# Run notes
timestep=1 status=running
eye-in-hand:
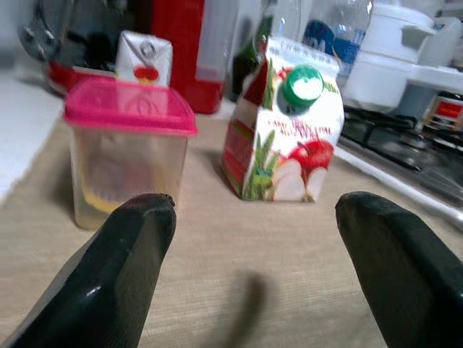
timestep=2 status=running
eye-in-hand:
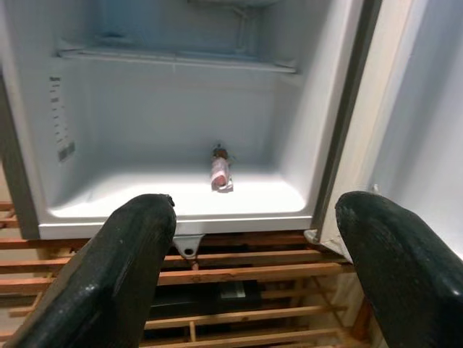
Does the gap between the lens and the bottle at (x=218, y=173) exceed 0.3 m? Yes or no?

yes

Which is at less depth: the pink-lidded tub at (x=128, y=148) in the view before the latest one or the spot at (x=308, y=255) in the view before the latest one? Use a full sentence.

Comparing the pink-lidded tub at (x=128, y=148) in the view before the latest one with the spot at (x=308, y=255) in the view before the latest one, the nearer to the camera is the pink-lidded tub at (x=128, y=148) in the view before the latest one.

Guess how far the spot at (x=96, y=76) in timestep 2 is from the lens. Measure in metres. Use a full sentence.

From the lens, the spot at (x=96, y=76) in timestep 2 is about 0.461 m away.

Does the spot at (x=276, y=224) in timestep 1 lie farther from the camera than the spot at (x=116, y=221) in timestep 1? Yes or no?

yes

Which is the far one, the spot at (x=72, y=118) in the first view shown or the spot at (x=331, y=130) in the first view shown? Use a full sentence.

Between the spot at (x=331, y=130) in the first view shown and the spot at (x=72, y=118) in the first view shown, the one that lies farther from the camera is the spot at (x=331, y=130) in the first view shown.

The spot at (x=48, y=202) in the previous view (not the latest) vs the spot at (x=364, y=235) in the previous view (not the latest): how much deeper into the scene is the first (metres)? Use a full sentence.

Relative to the spot at (x=364, y=235) in the previous view (not the latest), the spot at (x=48, y=202) in the previous view (not the latest) is further back by 0.072 m.

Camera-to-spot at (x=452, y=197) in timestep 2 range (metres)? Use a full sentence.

In camera coordinates, the spot at (x=452, y=197) in timestep 2 has a depth of 0.290 m.

